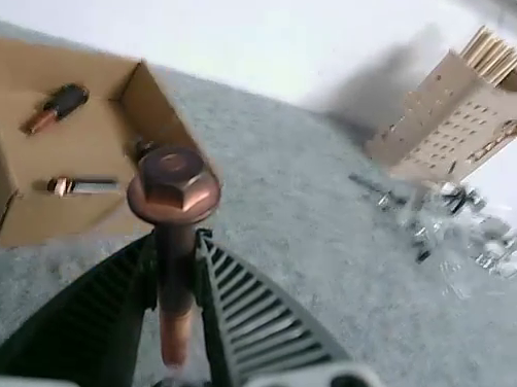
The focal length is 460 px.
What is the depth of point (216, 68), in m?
0.546
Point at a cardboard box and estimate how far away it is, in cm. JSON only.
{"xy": [6, 76], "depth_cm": 35.8}
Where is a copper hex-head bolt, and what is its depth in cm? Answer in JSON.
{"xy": [173, 194], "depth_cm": 9.5}
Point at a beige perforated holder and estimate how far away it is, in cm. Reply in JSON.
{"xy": [459, 119], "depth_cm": 56.2}
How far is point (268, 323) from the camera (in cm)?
8.7
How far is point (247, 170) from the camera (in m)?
0.455
